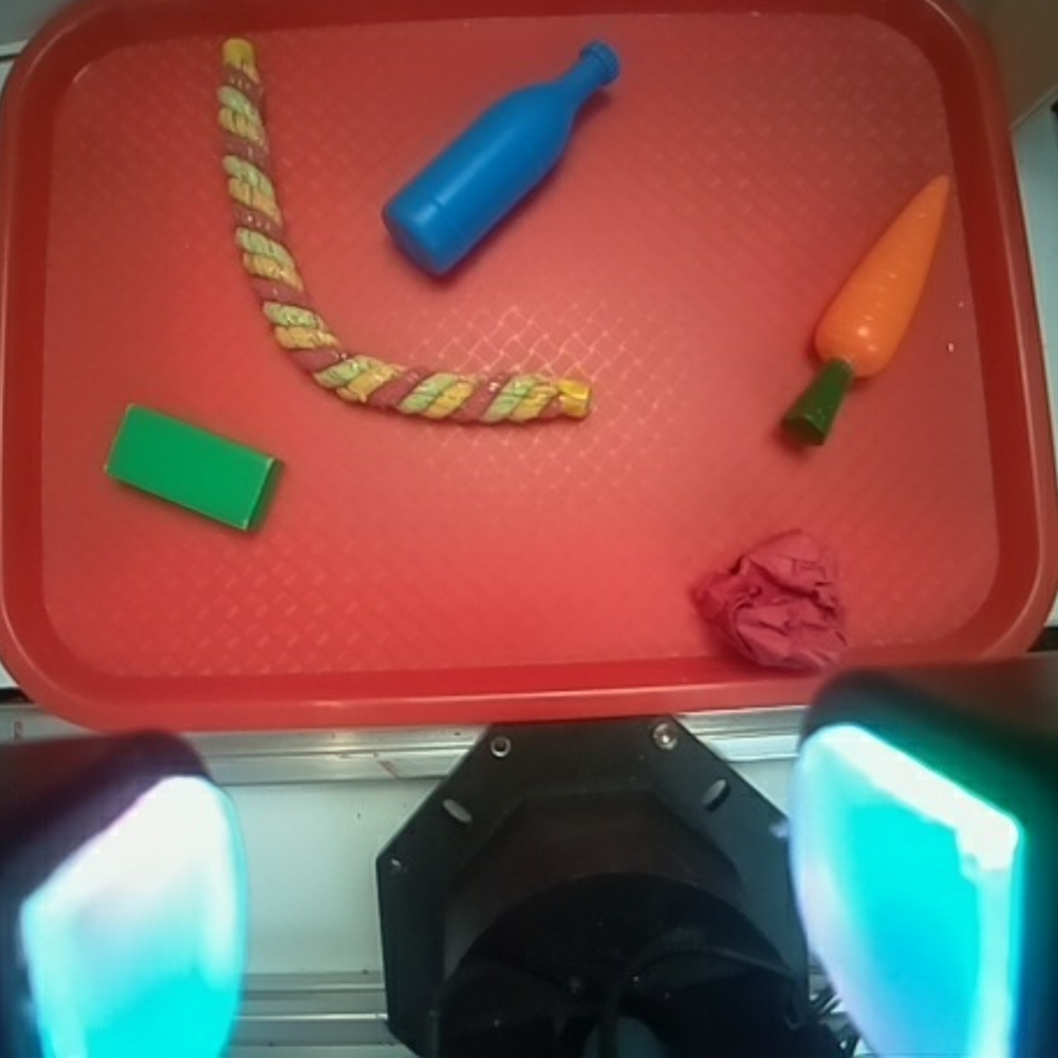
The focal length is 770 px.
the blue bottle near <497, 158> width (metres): 0.033
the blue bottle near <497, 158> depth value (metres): 0.276
